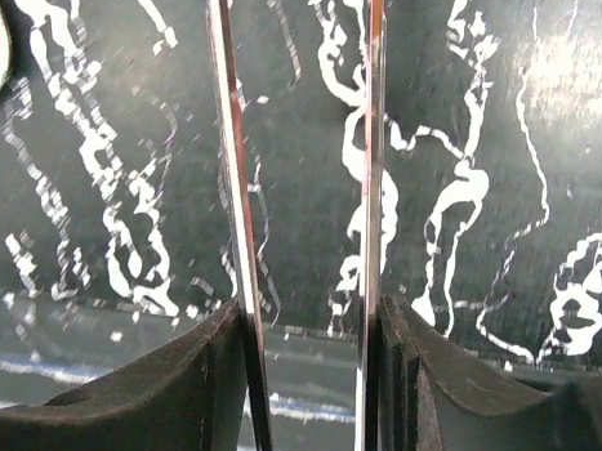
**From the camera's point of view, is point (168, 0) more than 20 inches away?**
no

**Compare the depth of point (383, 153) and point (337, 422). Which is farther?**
point (337, 422)

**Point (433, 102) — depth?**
around 8.1 inches

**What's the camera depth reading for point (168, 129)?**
around 9.6 inches

